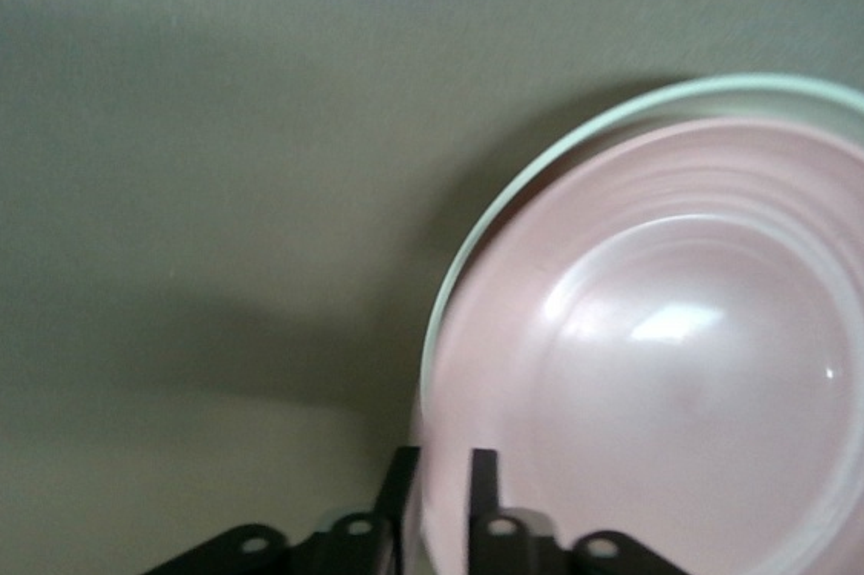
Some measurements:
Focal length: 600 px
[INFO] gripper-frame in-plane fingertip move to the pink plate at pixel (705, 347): 8.4 centimetres right; 3.7 centimetres up
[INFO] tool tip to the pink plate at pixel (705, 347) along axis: 3.7 centimetres
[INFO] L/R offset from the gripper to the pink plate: 8.4 centimetres right
